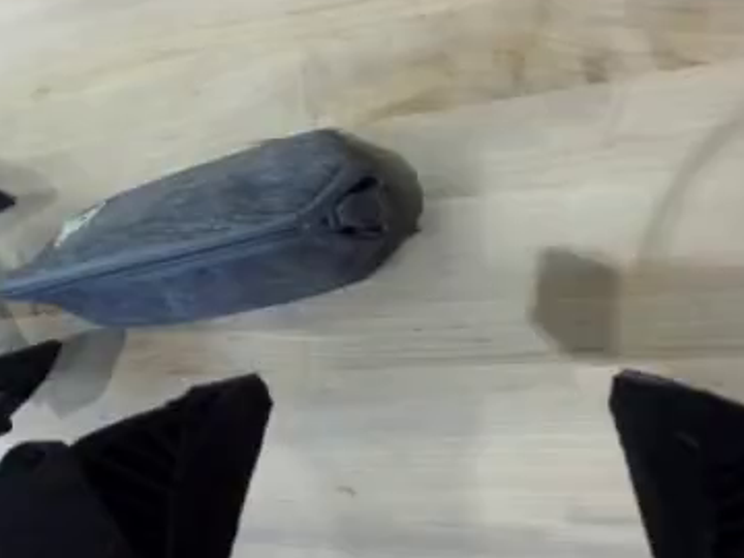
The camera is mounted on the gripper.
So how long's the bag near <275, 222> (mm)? About 237mm.
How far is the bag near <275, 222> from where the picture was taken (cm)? Depth: 36cm.
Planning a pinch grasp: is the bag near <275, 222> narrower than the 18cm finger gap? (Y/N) Y
